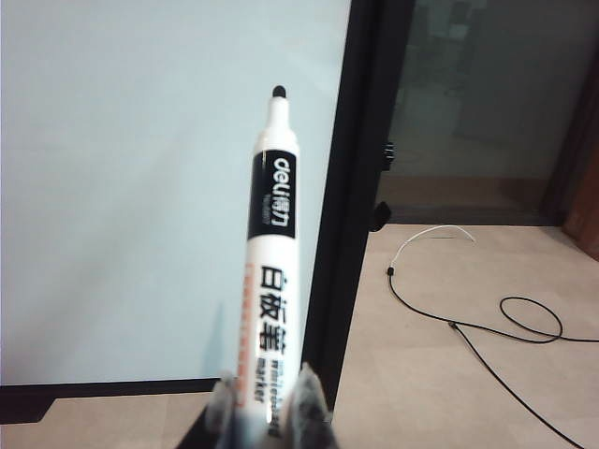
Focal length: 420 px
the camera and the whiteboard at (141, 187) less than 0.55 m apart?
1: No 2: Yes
2
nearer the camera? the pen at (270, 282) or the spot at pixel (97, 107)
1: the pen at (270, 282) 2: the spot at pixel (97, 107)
1
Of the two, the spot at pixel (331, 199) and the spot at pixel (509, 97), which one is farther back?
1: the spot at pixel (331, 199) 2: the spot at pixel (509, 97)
2
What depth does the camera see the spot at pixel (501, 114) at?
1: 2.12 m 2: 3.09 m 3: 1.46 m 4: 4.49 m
1
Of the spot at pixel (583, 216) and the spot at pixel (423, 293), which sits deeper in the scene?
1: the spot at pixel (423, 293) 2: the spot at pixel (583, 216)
2
